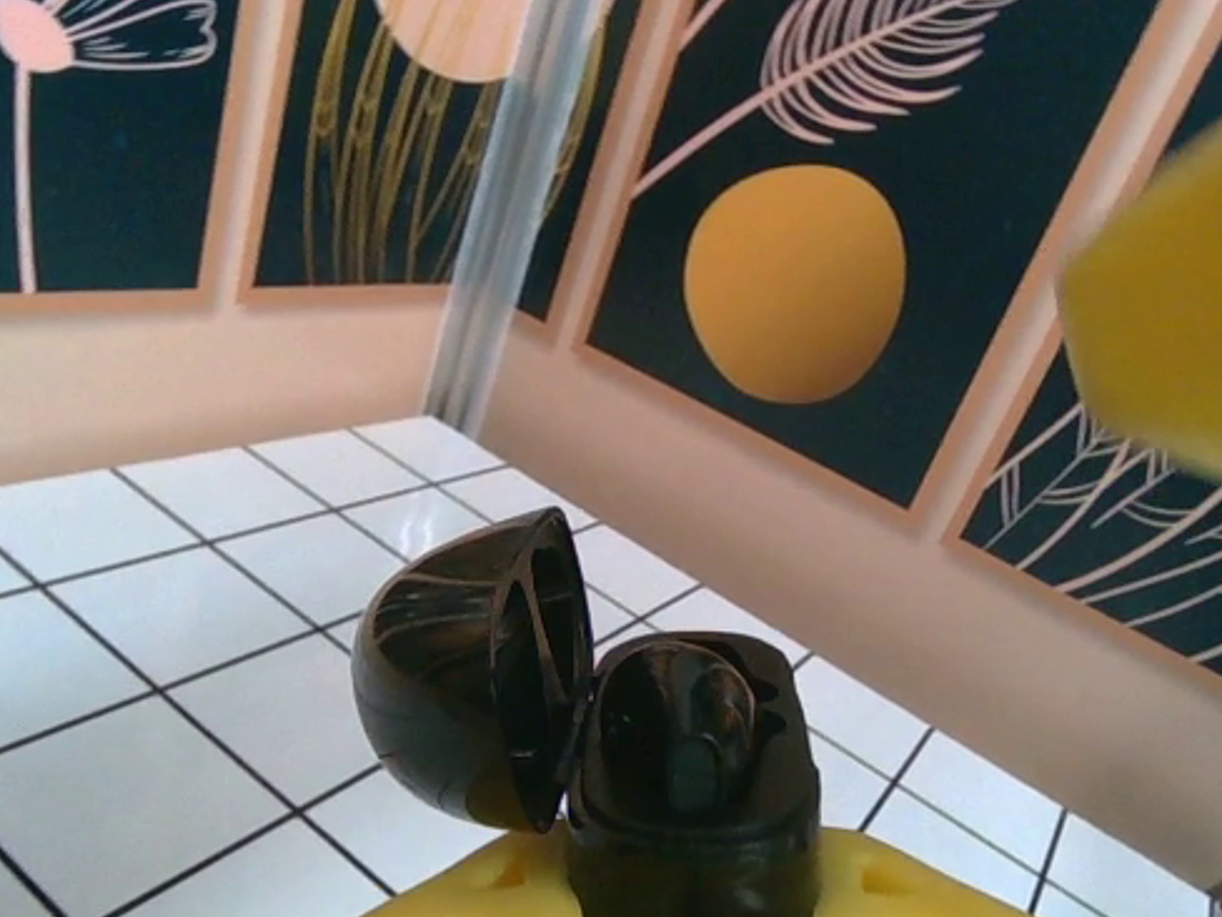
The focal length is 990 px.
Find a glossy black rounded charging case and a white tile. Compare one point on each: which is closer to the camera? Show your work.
Glossy black rounded charging case: pixel (672, 742), depth ≈ 7.4 cm
White tile: pixel (121, 803), depth ≈ 41.2 cm
Compare the depths: 7.4 < 41.2
Closer to the camera: glossy black rounded charging case
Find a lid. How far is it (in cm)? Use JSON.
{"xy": [472, 655], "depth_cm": 7.3}
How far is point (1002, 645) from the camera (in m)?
0.731
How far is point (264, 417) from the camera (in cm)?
74.1
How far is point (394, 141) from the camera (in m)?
0.720
